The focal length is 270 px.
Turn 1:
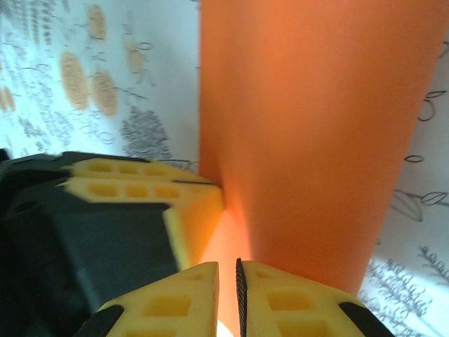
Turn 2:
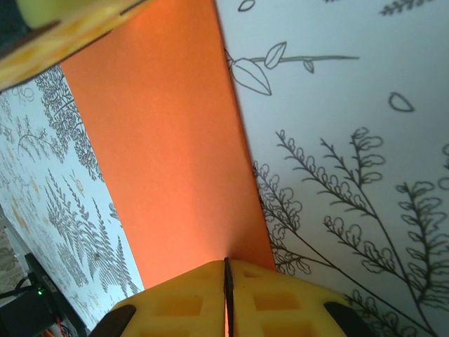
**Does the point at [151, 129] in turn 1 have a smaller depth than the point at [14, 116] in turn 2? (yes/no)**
yes

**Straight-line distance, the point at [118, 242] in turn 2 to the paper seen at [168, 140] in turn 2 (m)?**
0.096 meters

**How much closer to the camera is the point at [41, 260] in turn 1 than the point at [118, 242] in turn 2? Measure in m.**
0.072 meters

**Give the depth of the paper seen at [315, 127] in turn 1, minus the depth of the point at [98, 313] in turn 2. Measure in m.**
-0.176 meters

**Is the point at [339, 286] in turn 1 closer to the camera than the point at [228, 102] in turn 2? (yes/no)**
no

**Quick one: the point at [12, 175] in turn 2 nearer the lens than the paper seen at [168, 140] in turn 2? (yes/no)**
no

